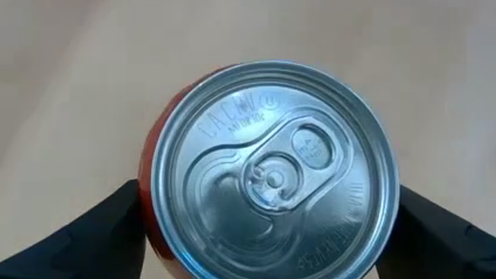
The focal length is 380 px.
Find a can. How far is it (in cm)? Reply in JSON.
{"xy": [268, 173], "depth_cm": 8.2}
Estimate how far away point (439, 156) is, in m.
0.21
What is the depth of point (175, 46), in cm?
20.8
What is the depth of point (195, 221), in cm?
7.9
